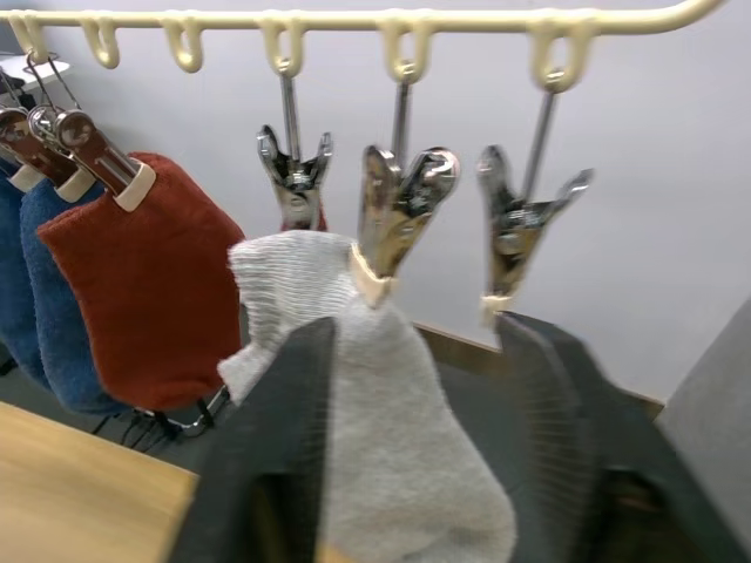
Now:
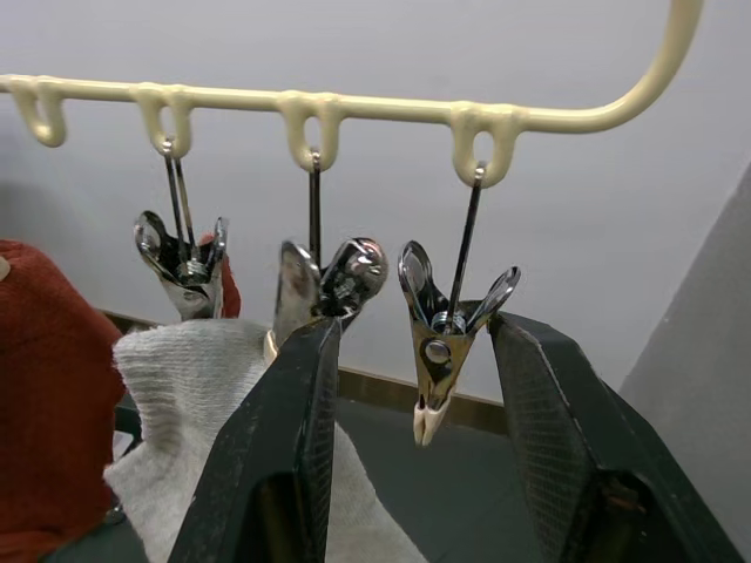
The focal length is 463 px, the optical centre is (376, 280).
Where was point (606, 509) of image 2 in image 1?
on the gripper
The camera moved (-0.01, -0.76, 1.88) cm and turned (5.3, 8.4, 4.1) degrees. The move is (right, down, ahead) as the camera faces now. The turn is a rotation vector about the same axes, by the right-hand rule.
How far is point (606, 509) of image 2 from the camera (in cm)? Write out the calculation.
Same point in image 1: it moves with the camera, so can't triangulate
Depth by eye ≈ 6.2 cm
